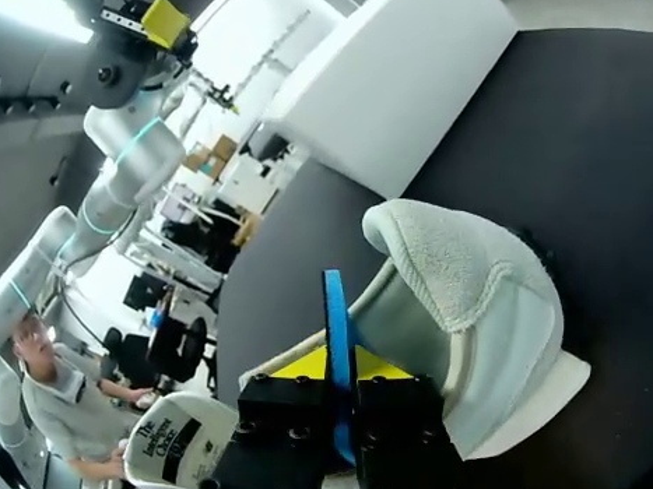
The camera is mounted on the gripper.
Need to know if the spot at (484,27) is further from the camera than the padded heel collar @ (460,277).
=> Yes
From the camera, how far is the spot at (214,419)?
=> Estimated at 10.2 centimeters.
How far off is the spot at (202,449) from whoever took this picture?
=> Maybe 9.8 centimeters.
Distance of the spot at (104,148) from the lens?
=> Depth: 33.7 centimeters.
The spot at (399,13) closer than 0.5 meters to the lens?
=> Yes
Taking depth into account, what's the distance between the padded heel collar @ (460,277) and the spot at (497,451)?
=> Just about 11.1 centimeters.
